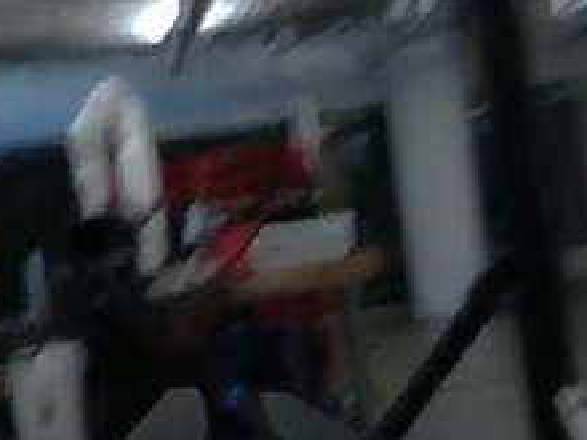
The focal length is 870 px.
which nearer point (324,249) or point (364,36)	point (324,249)
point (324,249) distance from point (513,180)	210cm
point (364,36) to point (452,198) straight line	116cm
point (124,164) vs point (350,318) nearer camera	point (124,164)
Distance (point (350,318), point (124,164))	110cm
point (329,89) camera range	565cm
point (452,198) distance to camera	562cm
